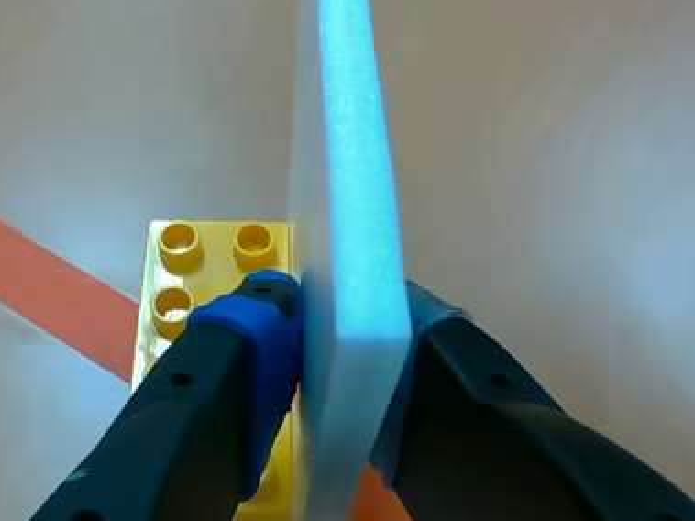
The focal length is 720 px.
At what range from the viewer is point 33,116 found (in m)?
0.22

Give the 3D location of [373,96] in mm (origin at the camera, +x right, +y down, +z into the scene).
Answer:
(3, -19, 85)

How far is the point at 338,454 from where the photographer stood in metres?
0.09

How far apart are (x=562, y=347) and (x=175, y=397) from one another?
0.13 meters

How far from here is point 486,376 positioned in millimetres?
93

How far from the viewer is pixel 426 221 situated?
0.711ft

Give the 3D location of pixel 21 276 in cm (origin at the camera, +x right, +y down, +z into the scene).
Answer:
(-8.8, 0.4, 18.7)

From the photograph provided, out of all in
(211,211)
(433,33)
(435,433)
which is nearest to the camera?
(435,433)

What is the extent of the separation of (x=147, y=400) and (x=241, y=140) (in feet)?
0.49

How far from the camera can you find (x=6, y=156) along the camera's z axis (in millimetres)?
211

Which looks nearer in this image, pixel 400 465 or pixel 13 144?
pixel 400 465

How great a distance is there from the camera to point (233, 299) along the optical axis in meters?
0.11

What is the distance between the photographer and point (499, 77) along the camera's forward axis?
25.9cm

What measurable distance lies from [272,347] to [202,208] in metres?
0.11

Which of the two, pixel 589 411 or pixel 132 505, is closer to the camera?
pixel 132 505

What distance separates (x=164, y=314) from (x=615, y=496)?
0.11m

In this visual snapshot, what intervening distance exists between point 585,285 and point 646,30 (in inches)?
5.08

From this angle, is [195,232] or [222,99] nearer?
[195,232]

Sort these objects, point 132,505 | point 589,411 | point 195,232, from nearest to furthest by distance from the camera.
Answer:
1. point 132,505
2. point 195,232
3. point 589,411

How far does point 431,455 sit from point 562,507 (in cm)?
2.9

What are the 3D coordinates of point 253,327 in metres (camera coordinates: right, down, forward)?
(-0.014, 0.010, 0.104)

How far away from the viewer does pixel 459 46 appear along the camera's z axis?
0.875 feet

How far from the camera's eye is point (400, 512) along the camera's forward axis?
164 millimetres
